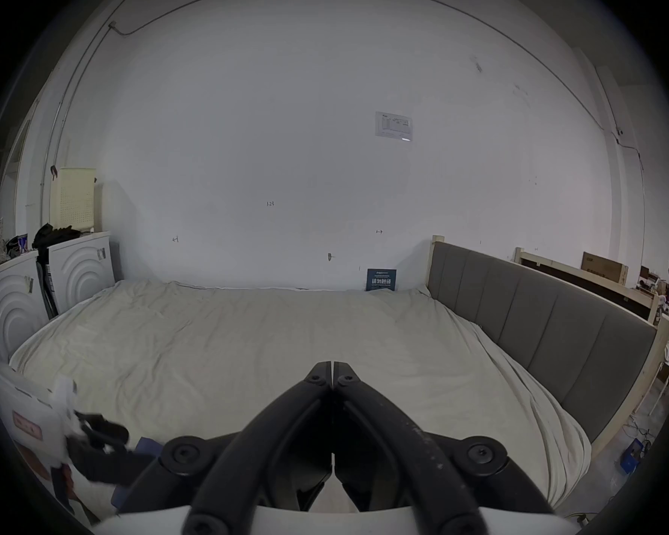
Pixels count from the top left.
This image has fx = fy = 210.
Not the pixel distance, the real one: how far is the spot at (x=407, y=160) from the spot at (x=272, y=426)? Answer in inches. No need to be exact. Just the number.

51

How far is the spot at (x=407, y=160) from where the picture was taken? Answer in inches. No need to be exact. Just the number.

43

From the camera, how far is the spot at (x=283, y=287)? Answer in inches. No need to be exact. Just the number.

47

